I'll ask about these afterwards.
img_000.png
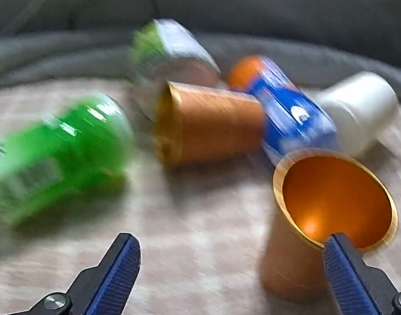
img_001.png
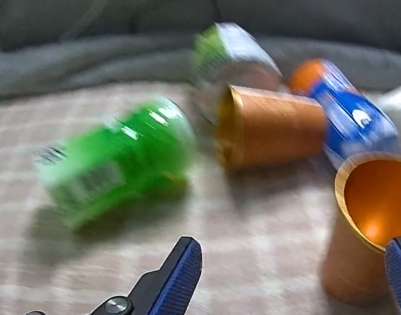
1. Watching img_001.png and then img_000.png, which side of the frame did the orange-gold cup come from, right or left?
right
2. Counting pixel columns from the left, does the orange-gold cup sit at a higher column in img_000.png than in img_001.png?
no
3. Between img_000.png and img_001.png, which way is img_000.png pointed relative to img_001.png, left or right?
right
